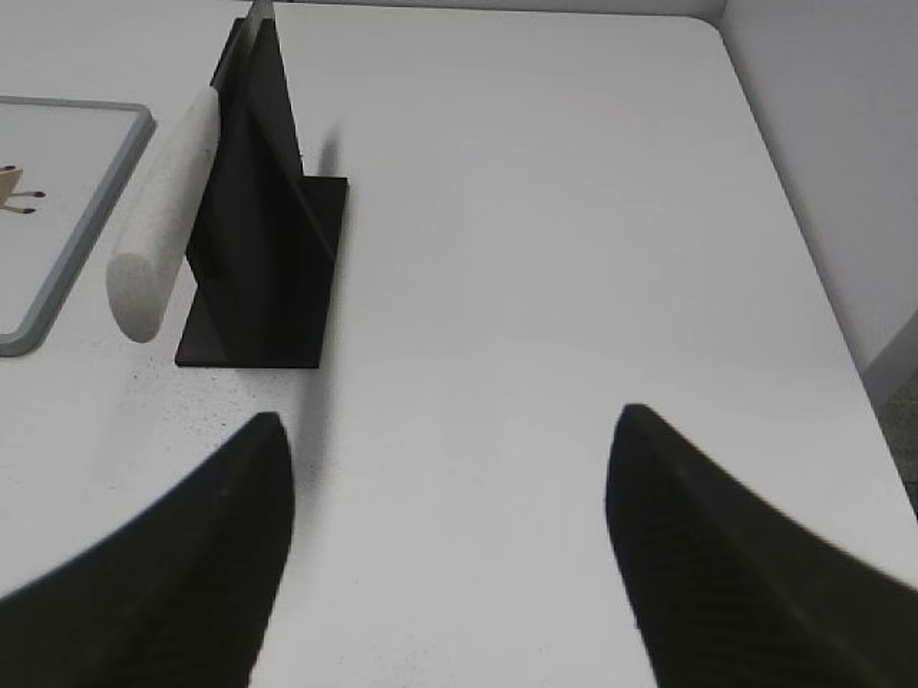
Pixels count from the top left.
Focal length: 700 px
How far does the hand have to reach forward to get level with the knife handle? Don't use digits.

Fourteen centimetres.

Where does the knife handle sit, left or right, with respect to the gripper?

Left.

